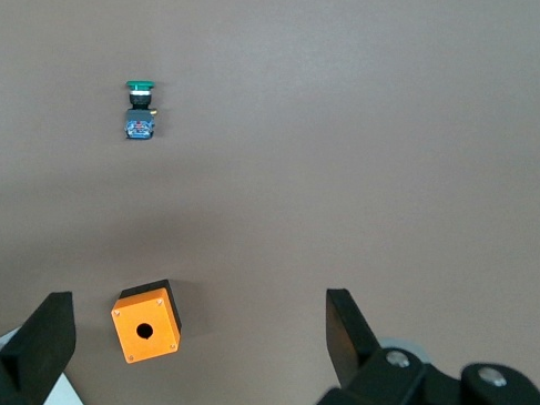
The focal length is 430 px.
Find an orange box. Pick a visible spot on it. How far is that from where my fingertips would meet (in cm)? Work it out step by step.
Where the fingertips would meet: at (200, 297), depth ≈ 16.4 cm
Orange box: at (145, 317), depth ≈ 57.0 cm
Ahead = object depth − fingertip depth = 57.0 − 16.4 = 40.6 cm
Right of the fingertips ≈ -10.0 cm
Down from the fingertips ≈ 17.5 cm
Straight-line distance = √(ahead² + right² + down²) = √(40.6² + (-10.0)² + 17.5²) = 45.3 cm
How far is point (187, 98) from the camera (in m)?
0.608
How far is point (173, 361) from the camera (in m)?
0.647
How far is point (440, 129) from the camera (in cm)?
61.5
